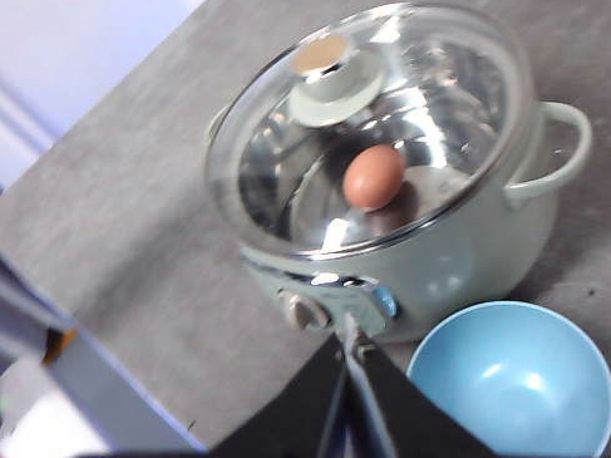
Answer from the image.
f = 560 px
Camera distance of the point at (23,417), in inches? The point at (23,417) sits about 23.1 inches away.
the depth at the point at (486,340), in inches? About 14.6 inches from the camera.
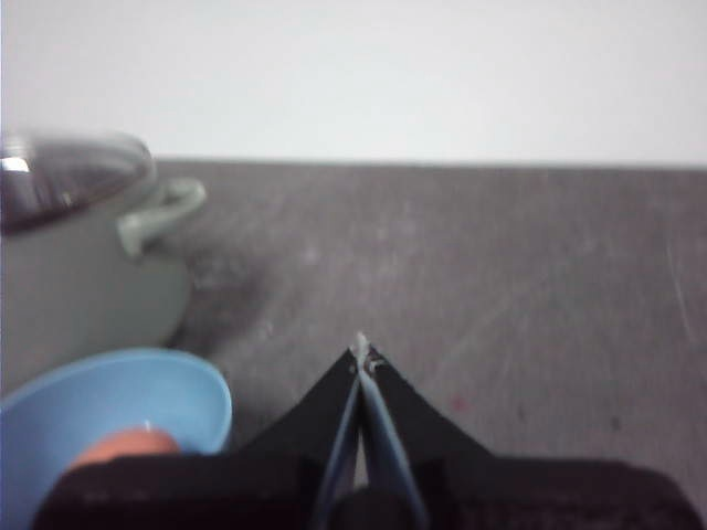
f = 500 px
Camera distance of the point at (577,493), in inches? The point at (577,493) sits about 2.1 inches away.
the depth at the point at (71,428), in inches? About 10.6 inches from the camera.
